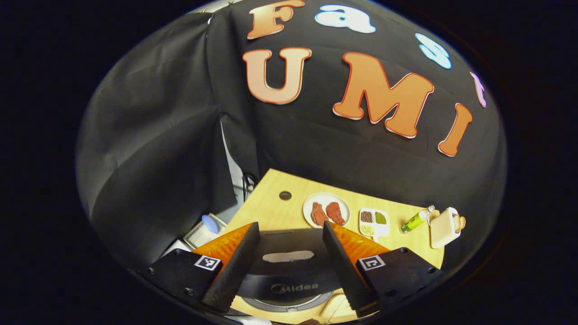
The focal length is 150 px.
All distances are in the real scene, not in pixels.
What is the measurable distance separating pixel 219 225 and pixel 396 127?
141.9 cm

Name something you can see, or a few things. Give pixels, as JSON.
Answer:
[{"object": "matte rice cooker", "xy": [289, 275]}]

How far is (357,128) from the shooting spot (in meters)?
0.501

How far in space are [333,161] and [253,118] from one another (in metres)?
0.499

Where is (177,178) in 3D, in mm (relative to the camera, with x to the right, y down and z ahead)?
(-616, 95, 612)

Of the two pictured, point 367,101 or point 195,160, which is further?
point 195,160

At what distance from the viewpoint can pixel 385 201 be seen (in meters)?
0.597

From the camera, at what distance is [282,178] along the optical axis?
2.270 feet

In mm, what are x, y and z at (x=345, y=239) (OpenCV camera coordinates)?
(48, 74, 103)

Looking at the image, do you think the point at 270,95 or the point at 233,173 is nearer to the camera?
the point at 270,95

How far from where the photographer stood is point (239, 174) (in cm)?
128.8

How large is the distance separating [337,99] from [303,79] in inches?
6.49

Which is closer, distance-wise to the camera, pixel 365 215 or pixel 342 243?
pixel 342 243

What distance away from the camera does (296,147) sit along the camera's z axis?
0.686 m

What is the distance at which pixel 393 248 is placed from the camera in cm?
37.2

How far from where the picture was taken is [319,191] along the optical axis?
63.8 centimetres

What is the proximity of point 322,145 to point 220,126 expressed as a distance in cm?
68.1

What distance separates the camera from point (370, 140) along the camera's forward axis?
50.2 centimetres
